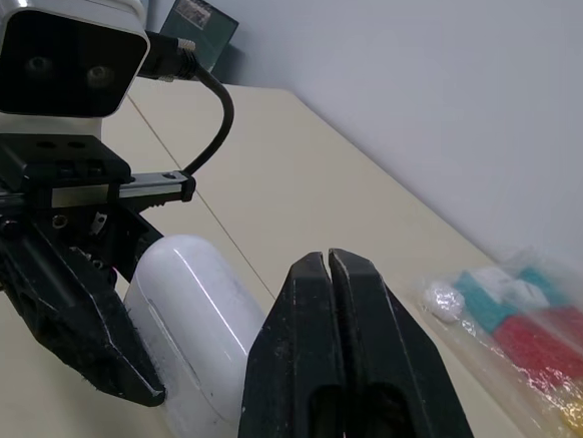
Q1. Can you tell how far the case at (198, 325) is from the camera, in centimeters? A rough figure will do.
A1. approximately 9 cm

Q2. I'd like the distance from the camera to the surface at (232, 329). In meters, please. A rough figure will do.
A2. approximately 0.09 m

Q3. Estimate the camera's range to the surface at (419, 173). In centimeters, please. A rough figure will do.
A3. approximately 70 cm

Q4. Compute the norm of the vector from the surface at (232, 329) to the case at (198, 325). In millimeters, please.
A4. approximately 9 mm

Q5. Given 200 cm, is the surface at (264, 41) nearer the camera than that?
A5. yes

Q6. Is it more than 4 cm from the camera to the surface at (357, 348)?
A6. yes

